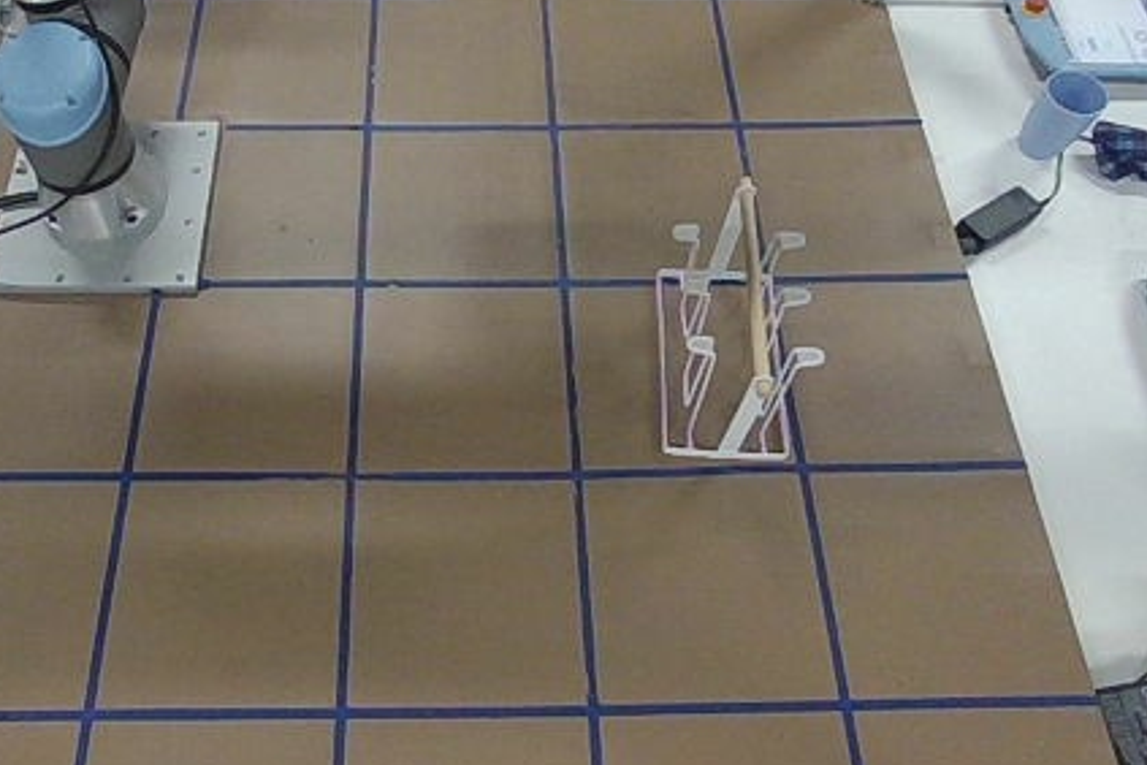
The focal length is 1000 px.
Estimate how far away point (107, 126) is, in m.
1.07
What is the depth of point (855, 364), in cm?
111.9
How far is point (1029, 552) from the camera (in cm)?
101.4
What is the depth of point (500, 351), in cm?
113.5
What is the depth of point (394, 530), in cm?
103.3
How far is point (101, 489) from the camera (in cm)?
105.7
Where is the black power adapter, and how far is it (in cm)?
(1018, 207), 129.9 cm
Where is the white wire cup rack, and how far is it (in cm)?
(725, 370), 111.8 cm
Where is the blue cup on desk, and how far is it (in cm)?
(1072, 101), 131.2 cm
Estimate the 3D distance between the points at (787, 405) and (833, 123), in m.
0.42
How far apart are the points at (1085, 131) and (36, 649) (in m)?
1.43
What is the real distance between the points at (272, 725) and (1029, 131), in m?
1.20
